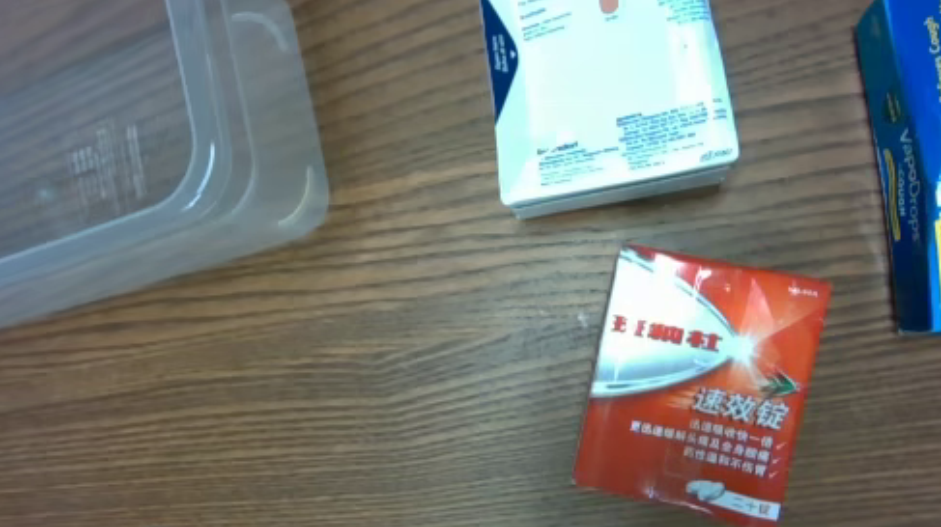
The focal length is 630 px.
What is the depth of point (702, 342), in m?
0.210
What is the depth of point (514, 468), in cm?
26.0
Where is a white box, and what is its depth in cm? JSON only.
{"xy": [609, 85], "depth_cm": 21.0}
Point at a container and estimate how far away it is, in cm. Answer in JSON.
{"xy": [89, 139], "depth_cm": 30.6}
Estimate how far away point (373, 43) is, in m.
0.270
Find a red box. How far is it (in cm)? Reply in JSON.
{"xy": [713, 323], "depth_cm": 20.9}
